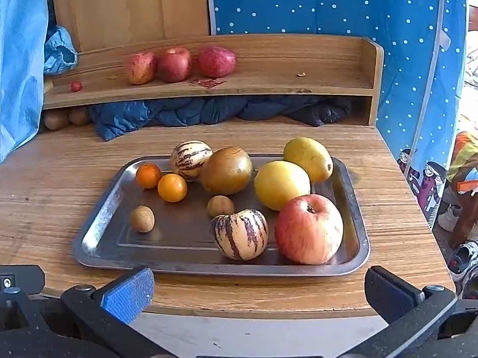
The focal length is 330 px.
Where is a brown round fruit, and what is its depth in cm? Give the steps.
Pixel: (227, 171)
Opposite edges: (207, 191), (247, 153)
Apparent size = sqrt((247 - 207)^2 + (191 - 153)^2) = 55 px
Actual size: about 6.4 cm
Distance = focal length * actual size / apparent size = 330 * 6.4 / 55 = 38.4 cm
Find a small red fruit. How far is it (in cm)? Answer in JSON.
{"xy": [76, 86], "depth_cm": 56.3}
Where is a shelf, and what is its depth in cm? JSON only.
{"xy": [376, 64], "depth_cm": 47.6}
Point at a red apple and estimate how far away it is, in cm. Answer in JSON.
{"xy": [309, 228], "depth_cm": 27.0}
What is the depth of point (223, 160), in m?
0.370
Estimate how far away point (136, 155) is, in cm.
48.1
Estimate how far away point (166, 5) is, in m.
0.538
